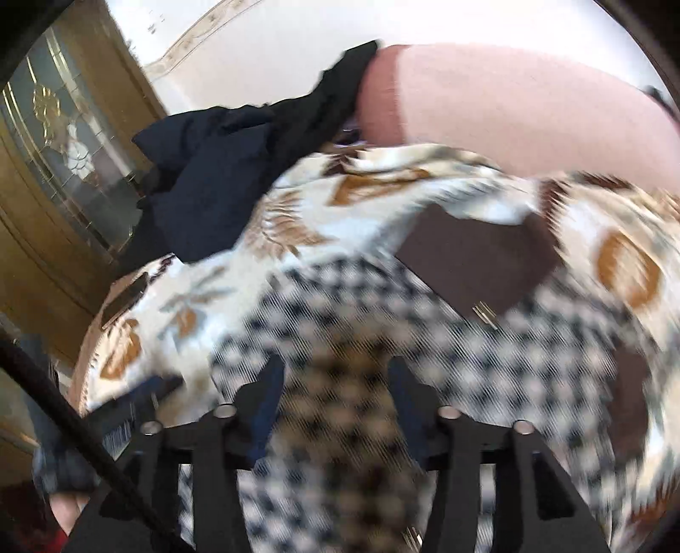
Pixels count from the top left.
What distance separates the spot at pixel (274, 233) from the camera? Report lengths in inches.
Roughly 14.9in.
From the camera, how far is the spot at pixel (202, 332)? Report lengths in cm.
Roughly 30.6cm.
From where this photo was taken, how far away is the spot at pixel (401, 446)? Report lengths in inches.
Roughly 6.7in.
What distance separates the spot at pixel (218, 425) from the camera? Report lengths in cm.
Roughly 6.9cm.
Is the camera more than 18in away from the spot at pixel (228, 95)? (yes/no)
Yes.
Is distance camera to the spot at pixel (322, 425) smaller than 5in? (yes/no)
No.
